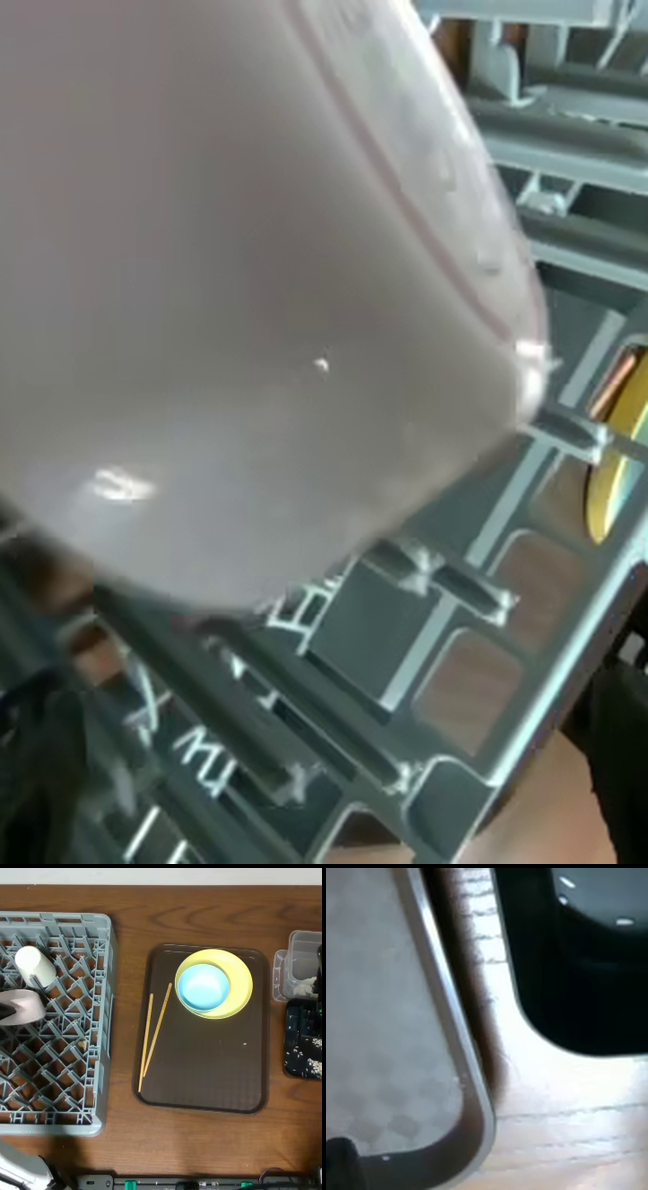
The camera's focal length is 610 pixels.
depth to the surface at [581, 992]: 0.212 metres
measured depth of the surface at [576, 896]: 0.204 metres
depth at the surface at [512, 904]: 0.174 metres
